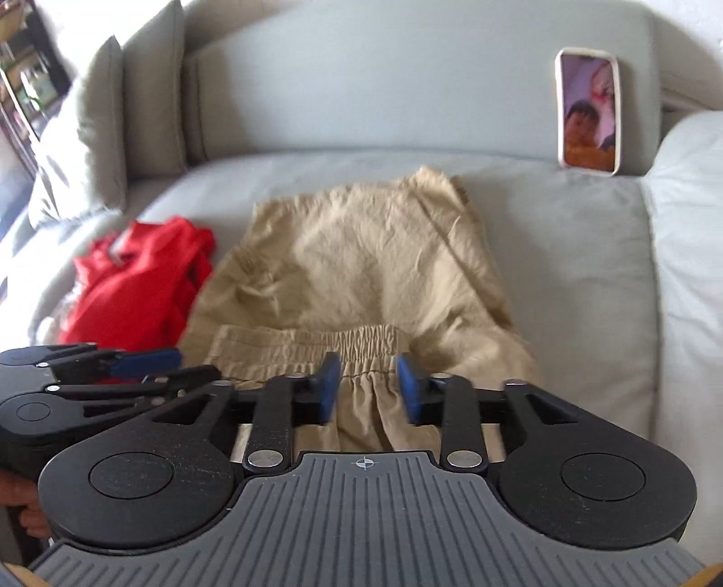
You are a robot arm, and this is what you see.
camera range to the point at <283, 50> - 489 millimetres
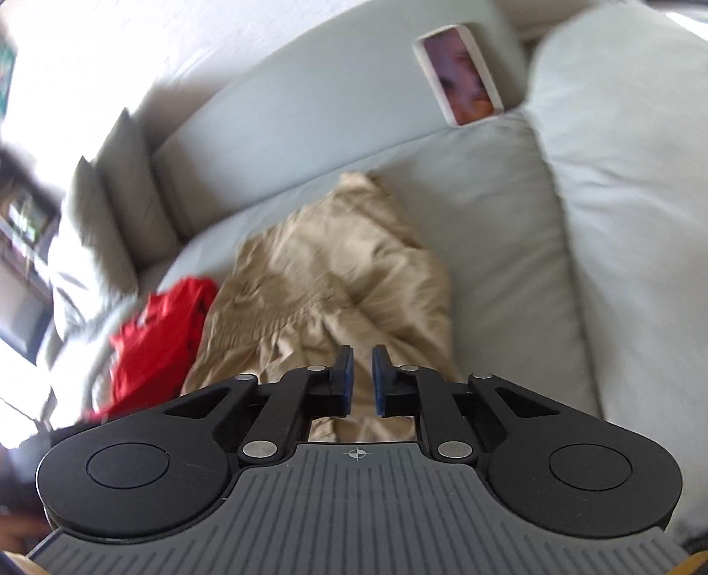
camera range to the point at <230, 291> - 434 millimetres
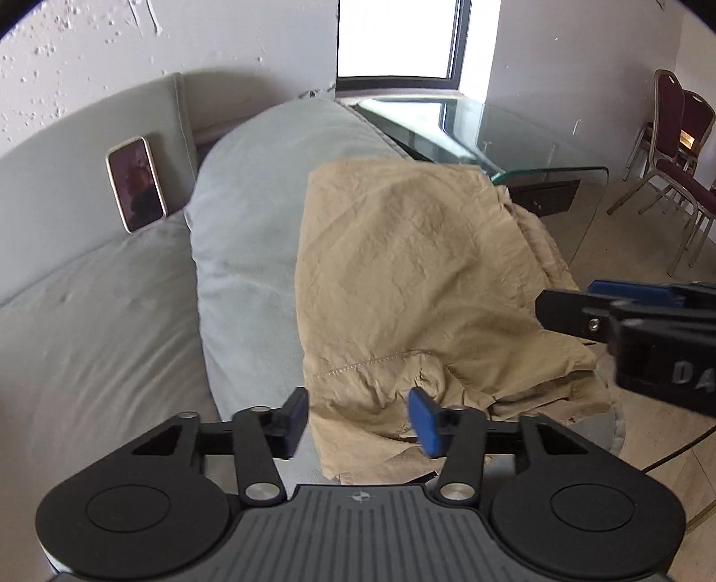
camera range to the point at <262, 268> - 324 millimetres
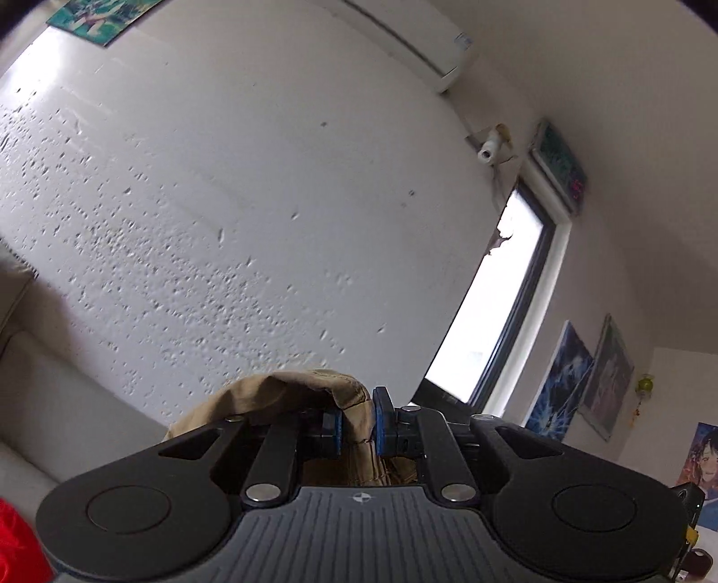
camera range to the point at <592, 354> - 1717 millimetres
